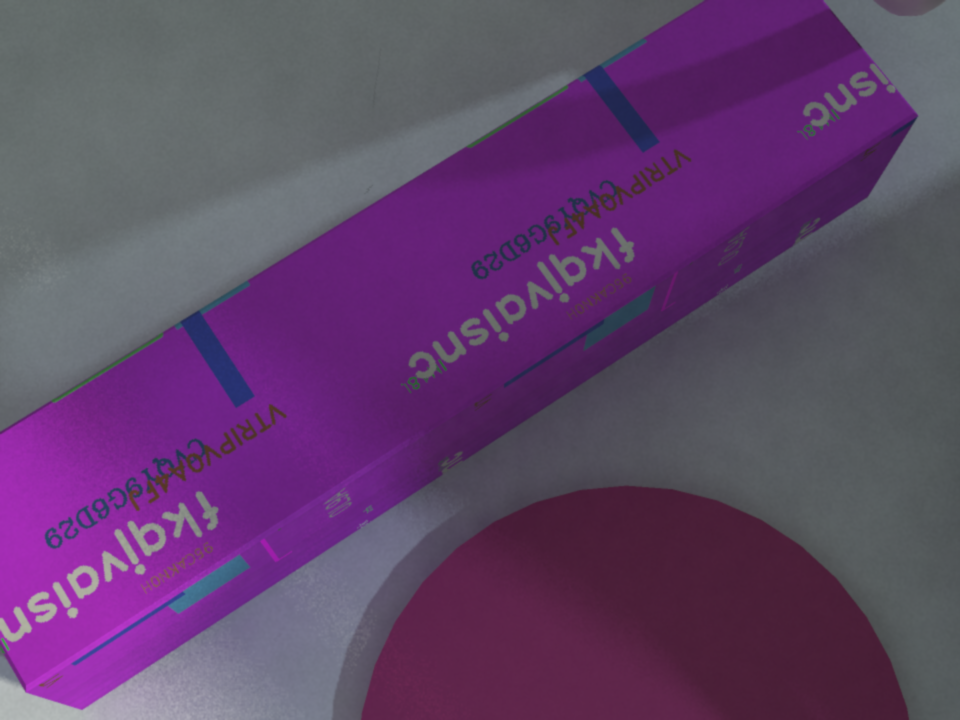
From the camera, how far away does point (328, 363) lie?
271 millimetres

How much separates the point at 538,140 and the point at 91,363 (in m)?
0.102

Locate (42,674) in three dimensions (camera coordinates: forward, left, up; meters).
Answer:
(0.255, 0.072, -0.052)

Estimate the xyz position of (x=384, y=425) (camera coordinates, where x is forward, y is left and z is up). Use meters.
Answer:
(0.268, 0.017, -0.011)

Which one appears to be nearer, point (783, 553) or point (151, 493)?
point (151, 493)

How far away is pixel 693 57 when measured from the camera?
288 millimetres

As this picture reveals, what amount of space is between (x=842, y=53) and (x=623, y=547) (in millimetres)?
102

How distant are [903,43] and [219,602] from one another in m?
0.187

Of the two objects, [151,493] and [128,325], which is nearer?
[151,493]

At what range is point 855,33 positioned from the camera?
13.19 inches

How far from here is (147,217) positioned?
1.056 feet

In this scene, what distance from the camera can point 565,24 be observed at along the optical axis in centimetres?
33.5

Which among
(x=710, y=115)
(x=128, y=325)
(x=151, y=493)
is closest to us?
(x=151, y=493)

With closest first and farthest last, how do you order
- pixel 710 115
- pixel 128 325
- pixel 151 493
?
pixel 151 493, pixel 710 115, pixel 128 325

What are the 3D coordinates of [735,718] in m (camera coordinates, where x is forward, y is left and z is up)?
(0.289, -0.048, -0.067)

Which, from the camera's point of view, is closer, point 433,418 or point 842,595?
point 433,418

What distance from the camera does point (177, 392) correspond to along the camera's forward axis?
269 millimetres

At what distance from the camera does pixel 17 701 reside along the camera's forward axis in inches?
11.53

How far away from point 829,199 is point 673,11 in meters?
0.062

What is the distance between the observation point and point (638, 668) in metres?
0.291

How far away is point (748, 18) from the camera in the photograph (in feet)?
0.954

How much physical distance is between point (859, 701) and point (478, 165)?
0.123m

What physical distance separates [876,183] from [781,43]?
5.0 cm
